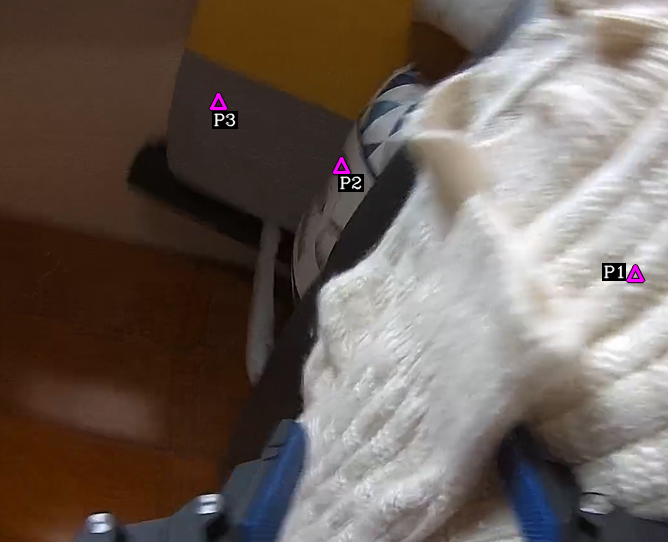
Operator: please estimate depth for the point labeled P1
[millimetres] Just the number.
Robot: 71
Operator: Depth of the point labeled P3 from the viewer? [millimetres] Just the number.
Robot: 853
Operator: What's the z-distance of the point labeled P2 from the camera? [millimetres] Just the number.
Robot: 734
